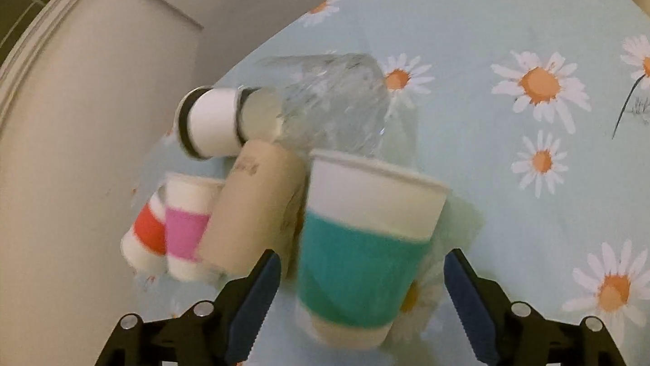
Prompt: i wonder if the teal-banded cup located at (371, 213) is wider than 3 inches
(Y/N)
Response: N.

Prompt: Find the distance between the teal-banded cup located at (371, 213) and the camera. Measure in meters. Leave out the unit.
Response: 0.109

